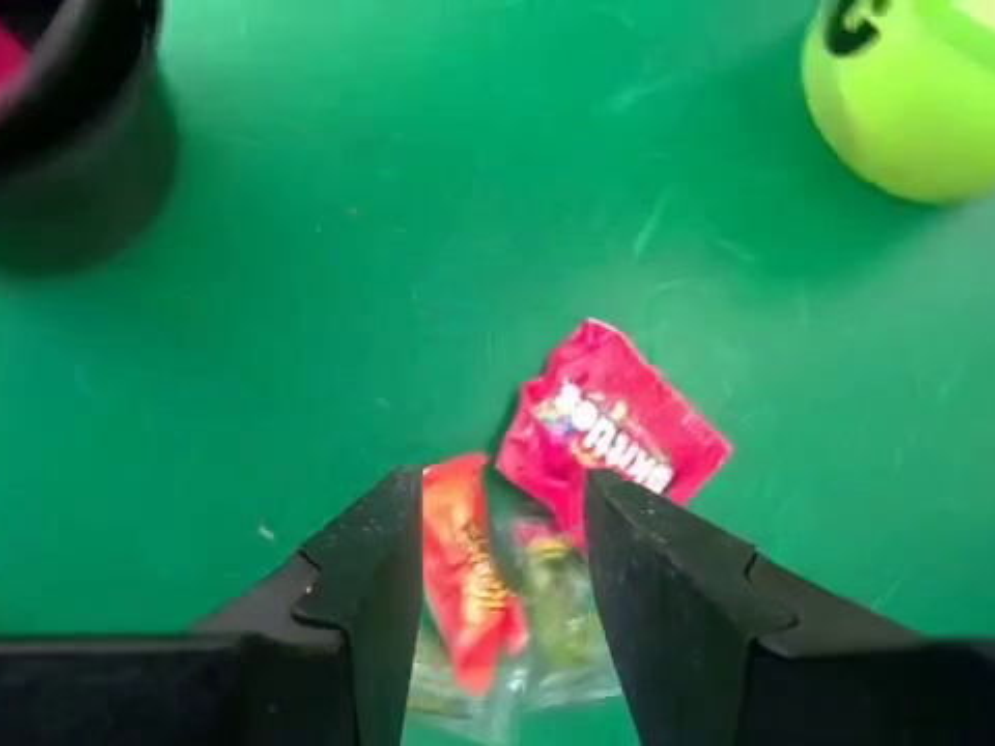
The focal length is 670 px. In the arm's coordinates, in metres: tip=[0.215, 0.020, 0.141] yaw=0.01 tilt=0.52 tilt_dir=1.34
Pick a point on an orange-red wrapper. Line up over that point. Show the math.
Orange-red wrapper: pixel (465, 570)
Spot straight below the gripper: (422, 490)
Offset right in the picture ~ 0.013 m
Offset up in the picture ~ -0.028 m
Picture right, in the arm's axes = (cos(yaw), sin(yaw)) = (cos(0.01), sin(0.01)) = (1.000, 0.010)
Picture up, in the arm's axes = (-sin(yaw), cos(yaw)) = (-0.010, 1.000)
Move = offset right * picture right + offset up * picture up = 0.013 * (1.000, 0.010) + (-0.028) * (-0.010, 1.000) = (0.013, -0.028) m
Target = tip + move = (0.215, 0.020) + (0.013, -0.028) = (0.228, -0.008) m
Distance to move = sqrt(0.013**2 + (-0.028)**2) = 0.031 m
Already lined up (within 0.02 m)? 0.031 >= 0.02, so no
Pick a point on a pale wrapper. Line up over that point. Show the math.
Pale wrapper: pixel (558, 608)
Spot straight below the gripper: (422, 490)
Offset right in the picture ~ 0.051 m
Offset up in the picture ~ -0.045 m
Picture right, in the arm's axes = (cos(yaw), sin(yaw)) = (cos(0.01), sin(0.01)) = (1.000, 0.010)
Picture up, in the arm's axes = (-sin(yaw), cos(yaw)) = (-0.010, 1.000)
Move = offset right * picture right + offset up * picture up = 0.051 * (1.000, 0.010) + (-0.045) * (-0.010, 1.000) = (0.051, -0.044) m
Target = tip + move = (0.215, 0.020) + (0.051, -0.044) = (0.266, -0.024) m
Distance to move = sqrt(0.051**2 + (-0.044)**2) = 0.067 m
Already lined up (within 0.02 m)? 0.067 >= 0.02, so no
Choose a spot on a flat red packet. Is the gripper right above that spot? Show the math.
Flat red packet: pixel (618, 423)
Spot straight below the gripper: (422, 490)
Offset right in the picture ~ 0.074 m
Offset up in the picture ~ 0.025 m
Picture right, in the arm's axes = (cos(yaw), sin(yaw)) = (cos(0.01), sin(0.01)) = (1.000, 0.010)
Picture up, in the arm's axes = (-sin(yaw), cos(yaw)) = (-0.010, 1.000)
Move = offset right * picture right + offset up * picture up = 0.074 * (1.000, 0.010) + 0.025 * (-0.010, 1.000) = (0.074, 0.026) m
Target = tip + move = (0.215, 0.020) + (0.074, 0.026) = (0.289, 0.046) m
Distance to move = sqrt(0.074**2 + 0.026**2) = 0.078 m
Lined up (within 0.02 m)? 0.078 >= 0.02, so no
